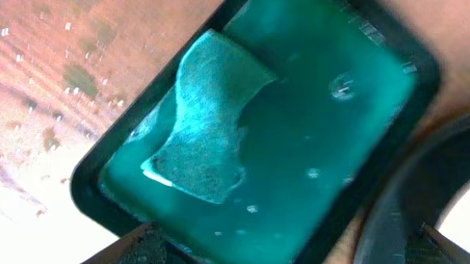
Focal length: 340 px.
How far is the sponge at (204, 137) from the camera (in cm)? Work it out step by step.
Actual size ~ 12.1 cm
Edges: (184, 192), (239, 46)
Apparent size = sqrt((239 - 184)**2 + (192 - 46)**2) = 156 px
Distance from the camera = focal length * actual size / apparent size = 340 * 12.1 / 156 = 26.4 cm
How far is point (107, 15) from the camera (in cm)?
26.4
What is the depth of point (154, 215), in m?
0.27
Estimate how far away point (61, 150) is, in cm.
25.2
